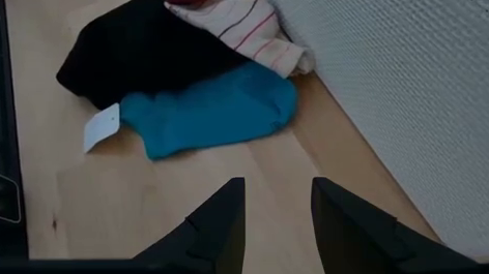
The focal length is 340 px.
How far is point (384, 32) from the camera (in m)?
0.206
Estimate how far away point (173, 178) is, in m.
0.304
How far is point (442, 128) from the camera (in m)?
0.202
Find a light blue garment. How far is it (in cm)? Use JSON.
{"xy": [237, 105], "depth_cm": 32.4}
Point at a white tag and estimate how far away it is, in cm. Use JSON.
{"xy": [102, 126], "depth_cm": 32.8}
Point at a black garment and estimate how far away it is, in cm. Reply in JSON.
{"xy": [141, 52], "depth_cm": 32.8}
